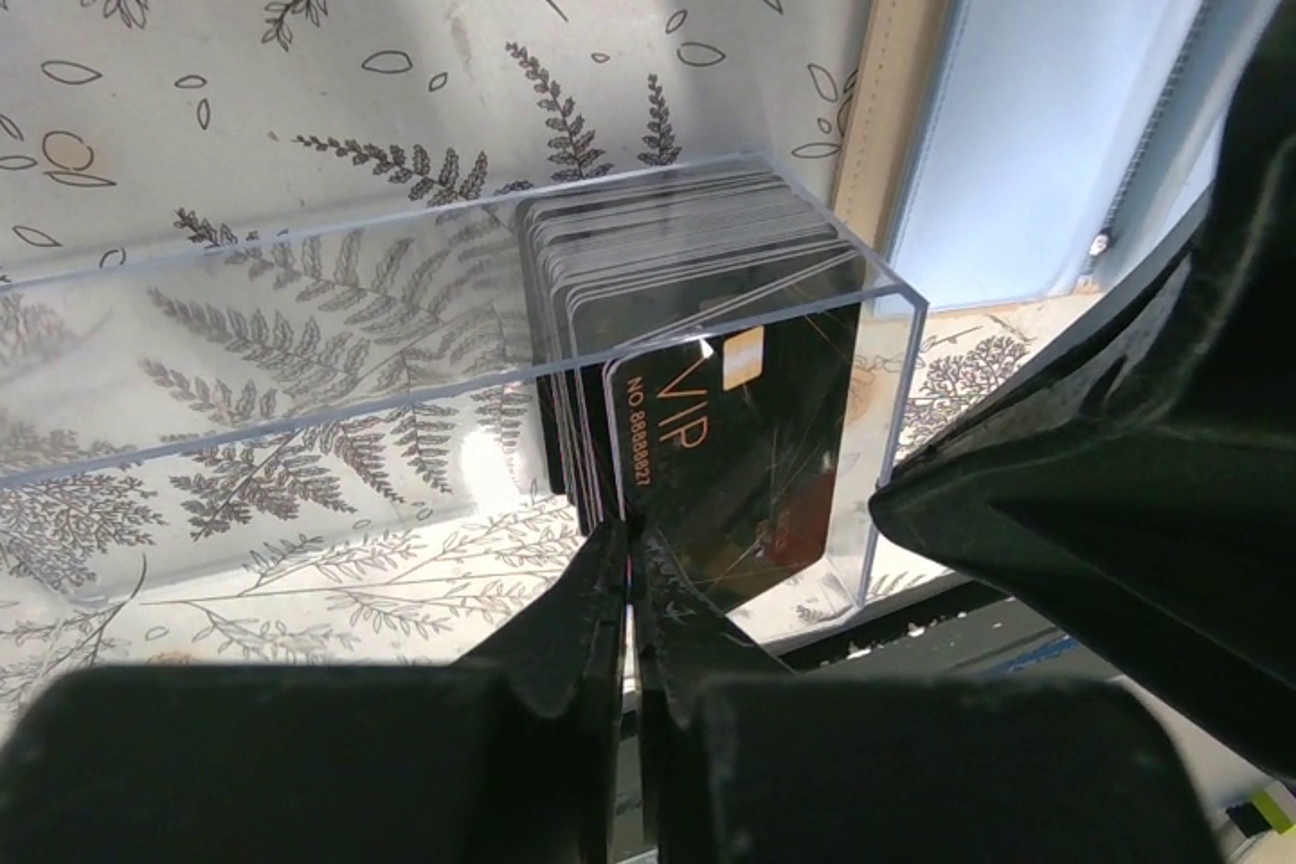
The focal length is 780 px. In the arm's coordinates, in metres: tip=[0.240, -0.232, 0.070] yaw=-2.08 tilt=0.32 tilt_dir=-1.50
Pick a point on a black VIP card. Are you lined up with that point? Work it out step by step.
Black VIP card: at (728, 404)
Where the gripper would land: (611, 493)
Offset right in the image ≈ 0.018 m
Offset up in the image ≈ 0.029 m
Image right, in the arm's axes = (cos(yaw), sin(yaw)) = (cos(-2.08), sin(-2.08)) = (-0.487, -0.873)
Image up, in the arm's axes = (-sin(yaw), cos(yaw)) = (0.873, -0.487)
Move = offset right · image right + offset up · image up = 0.018 · (-0.487, -0.873) + 0.029 · (0.873, -0.487) = (0.017, -0.030) m
Target = tip + move = (0.240, -0.232) + (0.017, -0.030) = (0.257, -0.262) m
Distance to move = √(0.017² + (-0.030)²) = 0.034 m
Lined up (within 0.02 m)? 0.034 ≥ 0.02, so no
